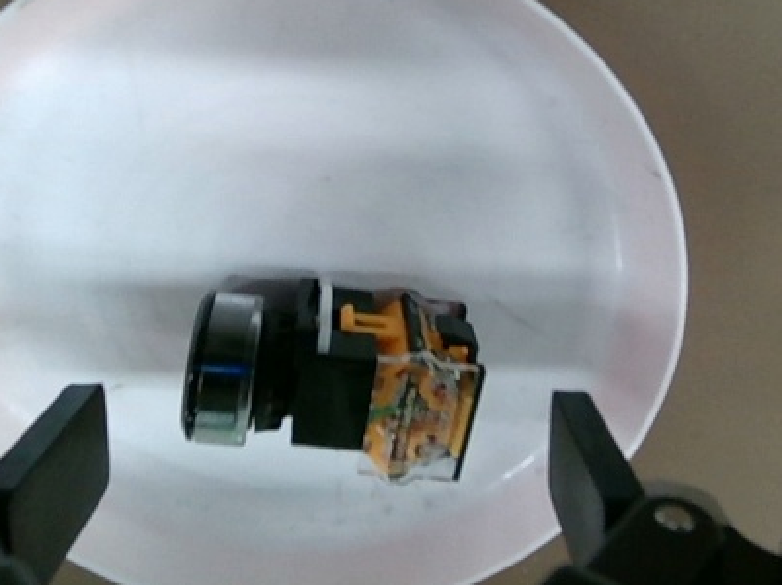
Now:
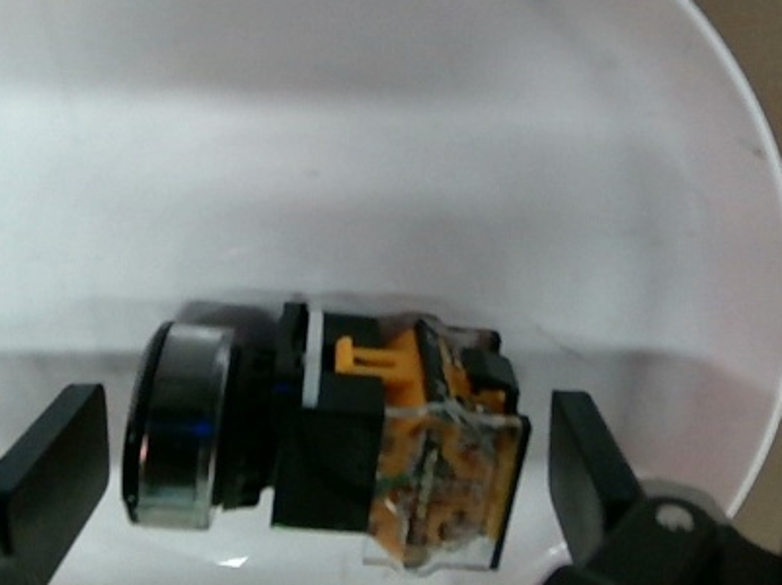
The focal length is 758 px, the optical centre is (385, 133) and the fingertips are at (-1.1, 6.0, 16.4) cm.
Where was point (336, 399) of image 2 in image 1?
[341, 348]
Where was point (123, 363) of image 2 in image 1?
[171, 316]
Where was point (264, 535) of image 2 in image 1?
[285, 450]
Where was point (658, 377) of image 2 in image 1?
[586, 334]
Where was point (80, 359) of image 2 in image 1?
[140, 317]
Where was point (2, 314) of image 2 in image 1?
[80, 281]
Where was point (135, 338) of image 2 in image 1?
[182, 298]
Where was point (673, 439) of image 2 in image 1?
[597, 381]
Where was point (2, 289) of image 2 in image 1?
[81, 261]
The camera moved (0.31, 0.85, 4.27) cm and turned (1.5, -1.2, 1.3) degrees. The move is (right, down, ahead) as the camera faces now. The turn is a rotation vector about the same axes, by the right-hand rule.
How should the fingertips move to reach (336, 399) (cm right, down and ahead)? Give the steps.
Match in image 1: (341, 348)
Lens distortion: small
With the camera's turn undone = (341, 348) rotated by (-1.5, 1.2, -1.3) degrees = (362, 370)
Shift in y = 370 − 399 = -29 px
Pixels from centre = 370 − 133 = 237 px
Depth = (focal length × move down − pixels from centre × move ahead) ÷ shift = (758 × 0.85 − 237 × 4.27) ÷ (-29) = (644.3 − 1011.99) ÷ (-29) = -367.69 ÷ (-29) = 12.7 cm
Right of the camera = (x − centre x) × depth ÷ focal length = (336 − 385) × 12.7 ÷ 758 = -0.8 cm
Down from the camera = (y − centre y) × depth ÷ focal length = (399 − 133) × 12.7 ÷ 758 = 4.5 cm
From the fingertips = (right, down, depth) − fingertips = (-0.8, 4.5, 12.7) − (-1.1, 6.0, 16.4) = (0.3, -1.5, -3.7) cm
Would the fingertips close on that exact spot? no
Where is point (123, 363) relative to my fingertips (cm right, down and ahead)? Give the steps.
Match in image 1: (171, 316)
Lens distortion: small
With the camera's turn undone = (171, 316) rotated by (-1.5, 1.2, -1.3) degrees = (191, 341)
Shift in x = 191 − 123 = 68 px
Pixels from centre = 191 − 385 = -194 px
Depth = (focal length × move right − pixels from centre × move ahead) ÷ shift = (758 × 0.31 − (-194) × 4.27) ÷ 68 = (234.98 − (-828.38)) ÷ 68 = 1063.36 ÷ 68 = 15.6 cm
Right of the camera = (x − centre x) × depth ÷ focal length = (123 − 385) × 15.6 ÷ 758 = -5.4 cm
Down from the camera = (y − centre y) × depth ÷ focal length = (363 − 133) × 15.6 ÷ 758 = 4.7 cm
From the fingertips = (right, down, depth) − fingertips = (-5.4, 4.7, 15.6) − (-1.1, 6.0, 16.4) = (-4.3, -1.3, -0.8) cm
Would the fingertips close on that exact spot? maybe
